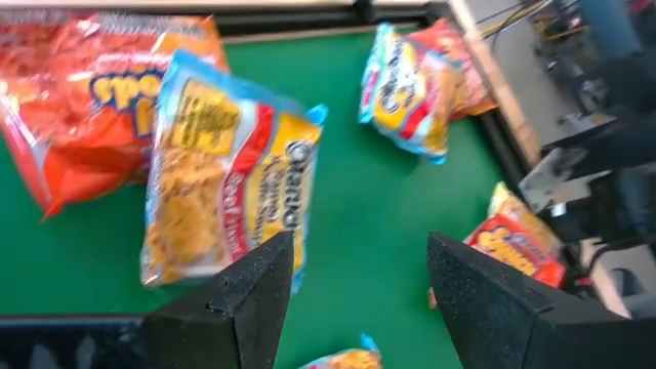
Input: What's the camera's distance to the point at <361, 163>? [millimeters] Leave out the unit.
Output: 342
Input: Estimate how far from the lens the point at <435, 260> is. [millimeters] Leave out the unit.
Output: 99
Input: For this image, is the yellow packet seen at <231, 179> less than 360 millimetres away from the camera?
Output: Yes.
